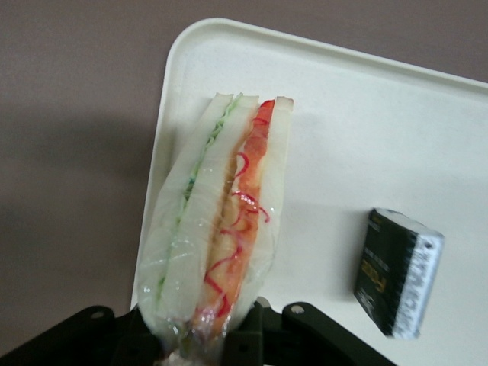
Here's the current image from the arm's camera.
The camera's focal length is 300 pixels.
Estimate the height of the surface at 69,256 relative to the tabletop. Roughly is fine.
0 cm
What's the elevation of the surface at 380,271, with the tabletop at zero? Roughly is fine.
4 cm
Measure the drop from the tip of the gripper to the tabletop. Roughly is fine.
7 cm
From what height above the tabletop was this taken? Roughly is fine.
22 cm
